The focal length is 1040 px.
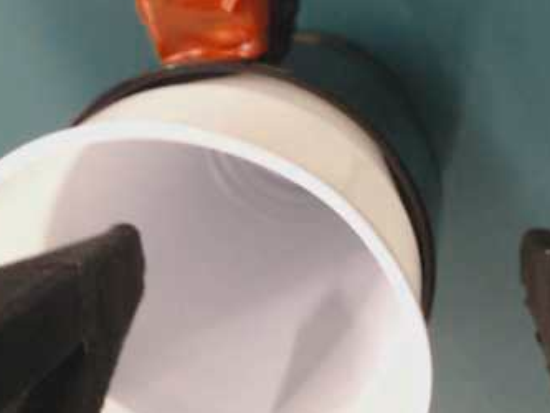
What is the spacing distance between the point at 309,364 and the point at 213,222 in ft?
0.129

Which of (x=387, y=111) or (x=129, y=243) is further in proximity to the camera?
(x=387, y=111)

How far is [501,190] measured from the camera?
0.766ft

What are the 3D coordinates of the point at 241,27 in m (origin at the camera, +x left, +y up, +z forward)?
(0.005, 0.030, 0.175)

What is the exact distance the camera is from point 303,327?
216 millimetres

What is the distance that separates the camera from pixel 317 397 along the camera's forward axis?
0.647ft

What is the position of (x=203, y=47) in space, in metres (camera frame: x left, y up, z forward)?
(0.012, 0.027, 0.178)

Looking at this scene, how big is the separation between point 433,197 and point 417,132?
0.56 inches

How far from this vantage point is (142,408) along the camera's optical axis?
7.62 inches

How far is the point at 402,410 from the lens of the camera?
17.0 centimetres

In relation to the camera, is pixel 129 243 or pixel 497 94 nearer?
pixel 129 243

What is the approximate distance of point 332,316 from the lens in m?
0.215

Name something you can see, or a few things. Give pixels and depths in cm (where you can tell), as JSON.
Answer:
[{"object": "black red handle cup holder", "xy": [398, 129]}, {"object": "white paper cup", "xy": [230, 341], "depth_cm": 21.2}]

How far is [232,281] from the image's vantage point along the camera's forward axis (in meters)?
0.223

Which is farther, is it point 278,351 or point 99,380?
point 278,351

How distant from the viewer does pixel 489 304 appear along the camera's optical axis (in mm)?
242

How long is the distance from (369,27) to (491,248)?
0.058 m

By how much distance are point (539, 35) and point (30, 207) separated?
0.378 ft
